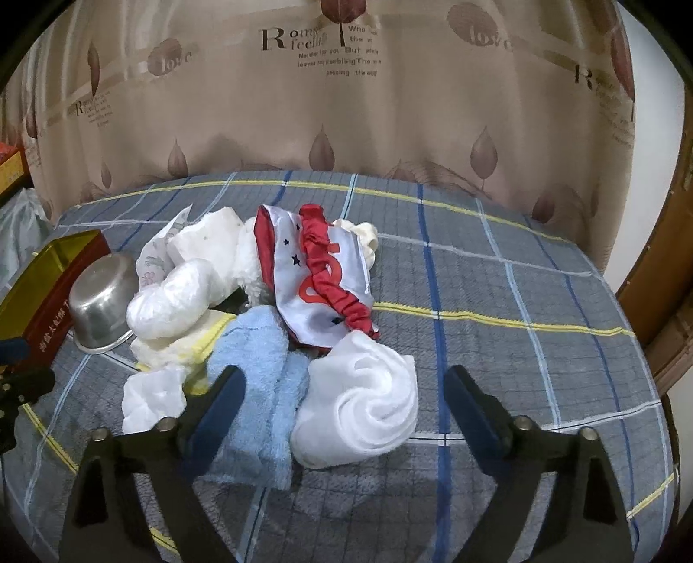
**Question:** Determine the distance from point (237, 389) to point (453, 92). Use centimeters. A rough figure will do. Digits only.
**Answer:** 44

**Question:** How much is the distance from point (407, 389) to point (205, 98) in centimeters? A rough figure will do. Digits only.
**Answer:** 50

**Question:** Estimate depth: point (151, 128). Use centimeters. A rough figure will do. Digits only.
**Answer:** 34

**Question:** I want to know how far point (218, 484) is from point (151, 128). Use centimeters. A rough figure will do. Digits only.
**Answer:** 57

